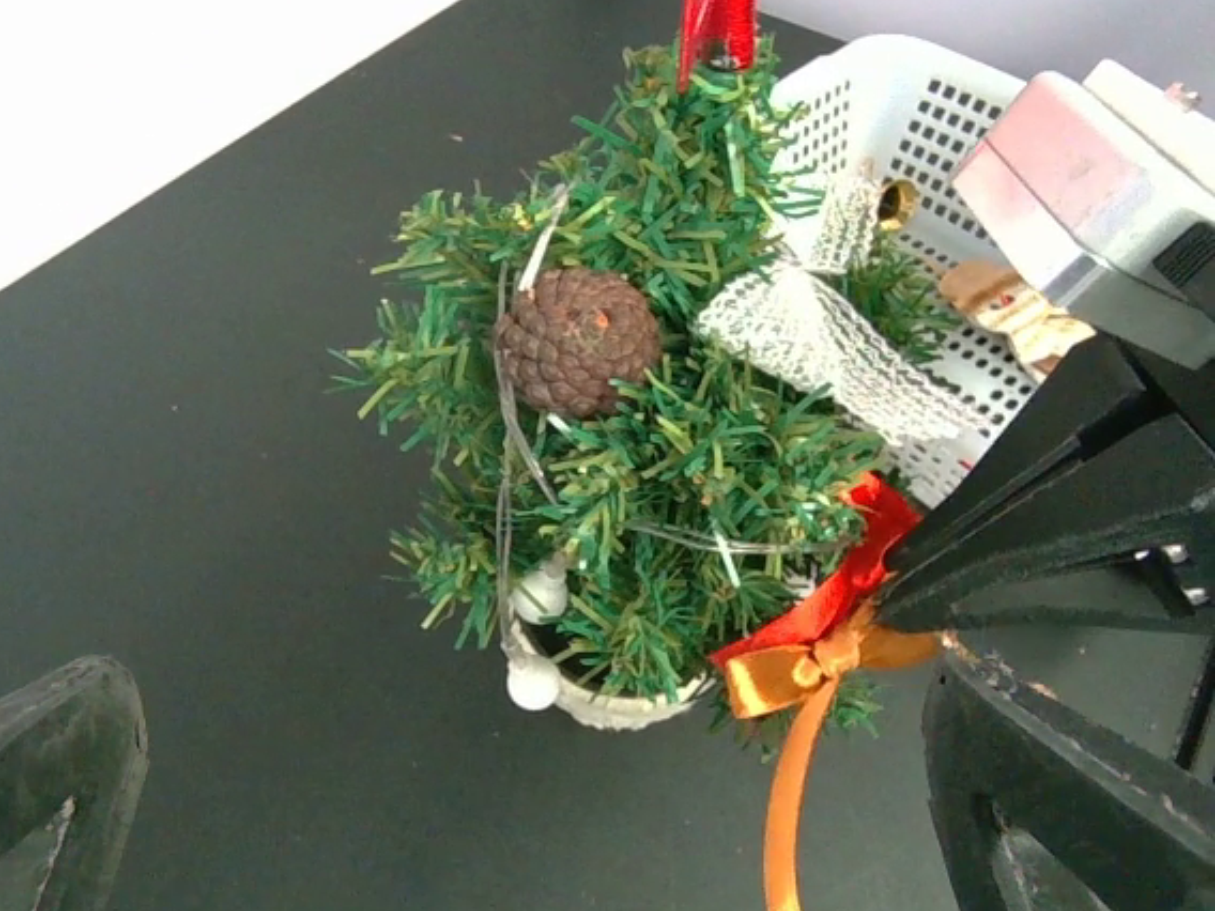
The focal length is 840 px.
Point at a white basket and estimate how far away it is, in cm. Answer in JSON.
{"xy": [903, 101], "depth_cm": 55.5}
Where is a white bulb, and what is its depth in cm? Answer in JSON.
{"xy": [533, 678], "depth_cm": 23.7}
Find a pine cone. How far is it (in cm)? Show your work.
Position in the image: (576, 334)
Edge pixels: (519, 397), (631, 285)
Size in pixels = sqrt((631 - 519)^2 + (397 - 285)^2) = 158 px
Real size ≈ 3.8 cm
Distance = focal length * real size / size in pixels = 840 * 3.8 / 158 = 20.2 cm
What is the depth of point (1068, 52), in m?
0.696
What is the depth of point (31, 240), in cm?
58.0
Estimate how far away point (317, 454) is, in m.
0.491
